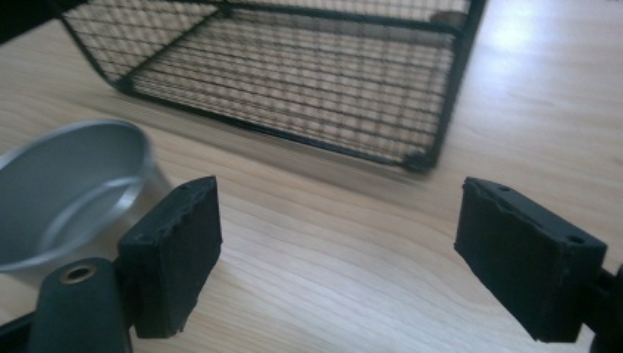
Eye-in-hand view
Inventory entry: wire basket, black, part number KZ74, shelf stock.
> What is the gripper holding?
Nothing between its jaws.
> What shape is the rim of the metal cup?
The rim of the metal cup is round.
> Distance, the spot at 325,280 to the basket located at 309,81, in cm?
19.5 cm
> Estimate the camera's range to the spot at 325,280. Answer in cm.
17.9 cm
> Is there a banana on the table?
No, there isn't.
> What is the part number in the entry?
The part number is KZ74.
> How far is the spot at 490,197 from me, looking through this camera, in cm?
8.1 cm
